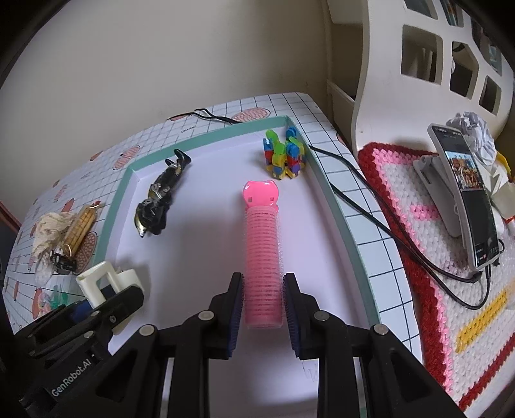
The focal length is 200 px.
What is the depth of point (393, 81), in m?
0.133
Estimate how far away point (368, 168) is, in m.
0.197
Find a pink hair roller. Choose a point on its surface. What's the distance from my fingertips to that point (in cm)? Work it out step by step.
Where the fingertips would meet: pixel (262, 281), depth ≈ 12.9 cm
Pink hair roller: pixel (263, 257), depth ≈ 12.0 cm
Forward = object depth − fingertip depth = 12.0 − 12.9 = -0.9 cm
Right of the fingertips ≈ 0.0 cm
Down from the fingertips ≈ -1.8 cm
Distance = √(forward² + right² + down²) = √((-0.9)² + 0.0² + (-1.8)²) = 2.0 cm
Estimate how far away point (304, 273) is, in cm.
14.0
